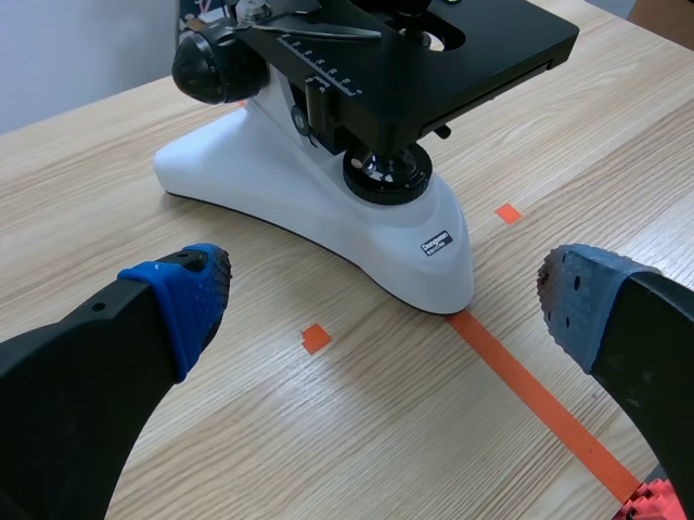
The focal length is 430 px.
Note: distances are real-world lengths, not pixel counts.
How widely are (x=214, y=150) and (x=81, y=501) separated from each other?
0.330 metres

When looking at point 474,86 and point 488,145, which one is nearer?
point 474,86

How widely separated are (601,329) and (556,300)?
1.8cm

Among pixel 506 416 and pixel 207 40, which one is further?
pixel 506 416

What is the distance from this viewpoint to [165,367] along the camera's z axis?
3.74 inches

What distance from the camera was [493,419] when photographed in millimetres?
290

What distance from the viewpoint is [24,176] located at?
41.3 cm

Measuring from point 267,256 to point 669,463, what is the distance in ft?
1.039

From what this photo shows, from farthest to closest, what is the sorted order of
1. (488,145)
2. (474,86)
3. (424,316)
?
(488,145) → (424,316) → (474,86)

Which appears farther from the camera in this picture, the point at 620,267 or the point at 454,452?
the point at 454,452

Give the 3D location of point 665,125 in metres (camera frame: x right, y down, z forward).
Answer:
(0.358, -0.162, 0.480)

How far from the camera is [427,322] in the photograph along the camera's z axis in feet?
1.088

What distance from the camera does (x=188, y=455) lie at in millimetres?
274

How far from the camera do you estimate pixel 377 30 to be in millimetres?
218

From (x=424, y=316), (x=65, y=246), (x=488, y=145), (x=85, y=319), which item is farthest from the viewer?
(x=488, y=145)

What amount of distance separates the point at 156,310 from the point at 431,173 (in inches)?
9.94

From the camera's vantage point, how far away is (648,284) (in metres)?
0.081

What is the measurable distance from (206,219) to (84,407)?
0.333 meters

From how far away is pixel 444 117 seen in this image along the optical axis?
0.196 m

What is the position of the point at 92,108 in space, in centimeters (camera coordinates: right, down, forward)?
(-29.0, -17.9, 47.5)

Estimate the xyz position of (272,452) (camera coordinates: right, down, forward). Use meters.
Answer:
(-0.051, 0.121, 0.277)

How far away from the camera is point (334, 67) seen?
8.03 inches

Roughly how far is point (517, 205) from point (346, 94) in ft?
0.871
